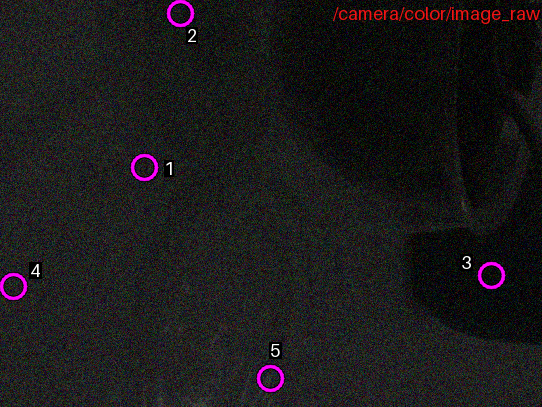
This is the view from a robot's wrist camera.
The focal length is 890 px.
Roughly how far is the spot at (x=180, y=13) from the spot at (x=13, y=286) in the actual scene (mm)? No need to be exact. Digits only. 84
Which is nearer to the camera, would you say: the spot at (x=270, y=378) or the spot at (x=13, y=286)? spot at (x=13, y=286)
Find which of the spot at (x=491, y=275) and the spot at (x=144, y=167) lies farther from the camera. spot at (x=491, y=275)
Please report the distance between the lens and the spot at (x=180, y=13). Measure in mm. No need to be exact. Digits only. 234
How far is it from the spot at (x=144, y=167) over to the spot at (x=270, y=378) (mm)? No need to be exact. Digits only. 110
